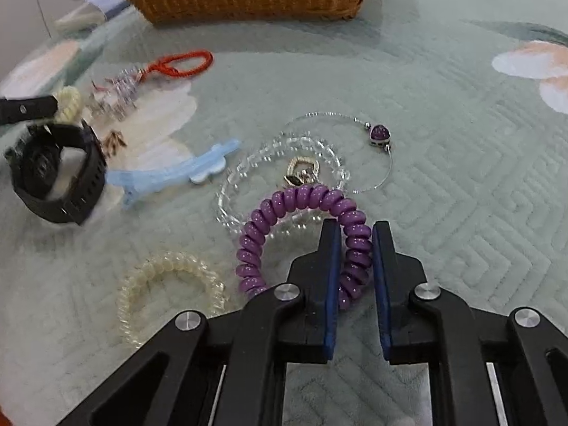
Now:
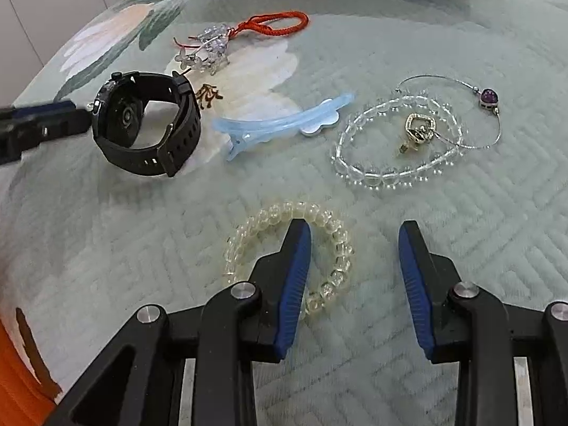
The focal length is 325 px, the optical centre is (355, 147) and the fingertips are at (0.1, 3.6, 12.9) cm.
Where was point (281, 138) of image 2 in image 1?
[172, 186]
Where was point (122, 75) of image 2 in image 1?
[37, 126]
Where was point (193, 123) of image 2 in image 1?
[96, 173]
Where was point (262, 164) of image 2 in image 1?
[153, 214]
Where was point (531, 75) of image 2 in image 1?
[436, 104]
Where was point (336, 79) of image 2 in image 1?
[229, 123]
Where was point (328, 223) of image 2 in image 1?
[204, 274]
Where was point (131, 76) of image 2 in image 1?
[45, 126]
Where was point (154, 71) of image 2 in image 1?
[67, 119]
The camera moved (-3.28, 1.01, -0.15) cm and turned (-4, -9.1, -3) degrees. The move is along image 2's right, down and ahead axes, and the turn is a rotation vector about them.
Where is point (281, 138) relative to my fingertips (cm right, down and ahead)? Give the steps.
Match in image 1: (172, 186)
Lens distortion: too large to triangulate
Depth by eye ≈ 16.3 cm
Right of the camera = (x - centre x) * depth / focal length = (281 - 355) * 16.3 / 325 = -3.7 cm
Down from the camera = (y - centre y) * depth / focal length = (138 - 147) * 16.3 / 325 = -0.5 cm
From the fingertips = (right, down, depth) - fingertips = (-3.7, -0.5, 16.3) - (0.1, 3.6, 12.9) = (-3.8, -4.1, 3.4) cm
Between the fingers? no
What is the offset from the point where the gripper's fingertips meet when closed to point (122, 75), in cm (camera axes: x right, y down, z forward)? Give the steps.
Match in image 1: (37, 126)
Lens distortion: too large to triangulate
Depth by eye ≈ 15.1 cm
Right of the camera ≈ -13.7 cm
Down from the camera ≈ -4.2 cm
From the fingertips = (right, down, depth) - fingertips = (-13.7, -4.2, 15.1) - (0.1, 3.6, 12.9) = (-13.8, -7.8, 2.2) cm
Between the fingers? no
